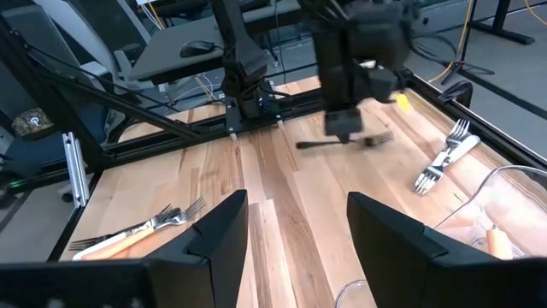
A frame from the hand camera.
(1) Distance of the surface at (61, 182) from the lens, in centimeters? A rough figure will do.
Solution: 63 centimeters
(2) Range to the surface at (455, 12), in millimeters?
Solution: 3286 millimeters
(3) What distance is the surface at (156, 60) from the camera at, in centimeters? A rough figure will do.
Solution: 100 centimeters
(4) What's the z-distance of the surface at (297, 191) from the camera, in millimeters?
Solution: 456 millimeters
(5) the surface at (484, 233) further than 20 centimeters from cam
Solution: yes
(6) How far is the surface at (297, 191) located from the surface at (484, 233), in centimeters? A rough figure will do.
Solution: 26 centimeters
